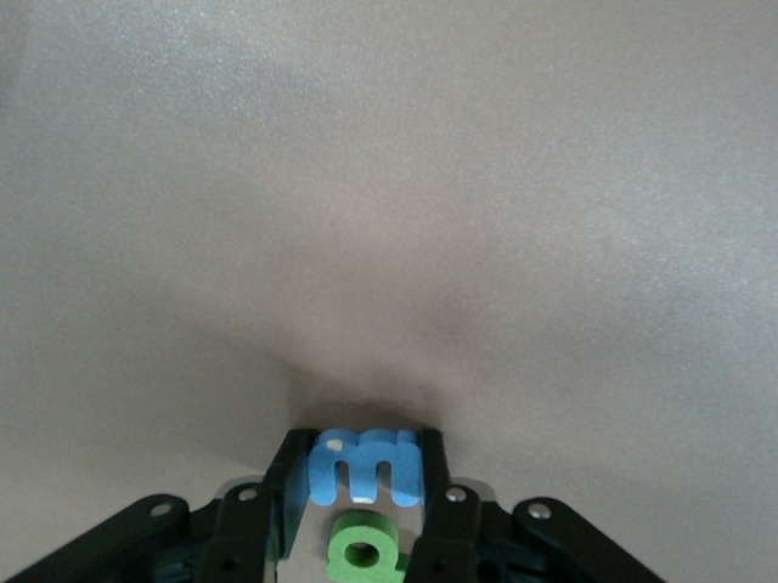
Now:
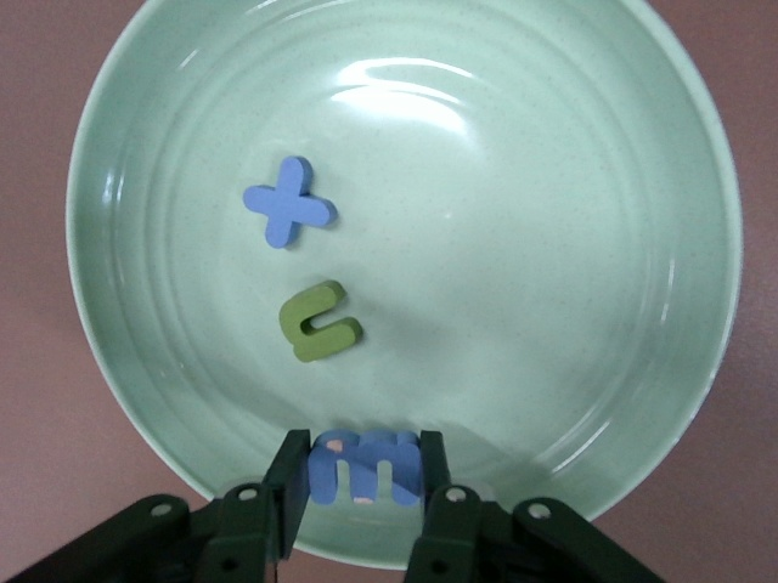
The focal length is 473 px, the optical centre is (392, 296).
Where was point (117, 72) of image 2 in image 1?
out of view
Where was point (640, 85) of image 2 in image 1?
out of view
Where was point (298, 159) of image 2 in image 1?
out of view
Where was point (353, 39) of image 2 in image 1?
out of view
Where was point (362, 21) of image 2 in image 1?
out of view
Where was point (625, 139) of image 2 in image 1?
out of view
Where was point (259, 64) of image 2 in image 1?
out of view
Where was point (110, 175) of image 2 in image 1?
out of view
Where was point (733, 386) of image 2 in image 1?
out of view
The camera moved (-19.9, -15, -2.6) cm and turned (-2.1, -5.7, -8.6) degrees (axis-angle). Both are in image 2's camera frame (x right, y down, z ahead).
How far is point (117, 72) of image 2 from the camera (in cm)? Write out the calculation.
Same point in image 1: out of view, so can't triangulate
Depth by eye ~ 13.5 cm
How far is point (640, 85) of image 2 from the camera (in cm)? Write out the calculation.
Same point in image 1: out of view, so can't triangulate
Depth by eye ~ 12.1 cm
